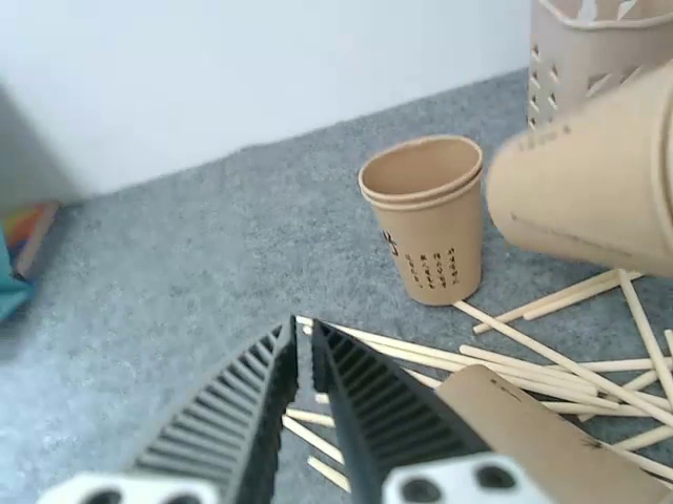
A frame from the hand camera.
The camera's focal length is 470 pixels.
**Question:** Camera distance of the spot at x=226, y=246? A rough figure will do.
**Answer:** From where the picture was taken, the spot at x=226, y=246 is about 43 cm away.

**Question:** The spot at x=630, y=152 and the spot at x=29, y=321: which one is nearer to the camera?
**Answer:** In the depth comparison of the spot at x=630, y=152 and the spot at x=29, y=321, the closer one is the spot at x=630, y=152.

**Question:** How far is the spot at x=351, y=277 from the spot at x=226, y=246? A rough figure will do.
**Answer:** The spot at x=226, y=246 lies at a distance from the spot at x=351, y=277 of about 13 cm.

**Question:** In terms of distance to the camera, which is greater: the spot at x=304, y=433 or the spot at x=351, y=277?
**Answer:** Given the spot at x=304, y=433 and the spot at x=351, y=277, the farther one from the lens is the spot at x=351, y=277.

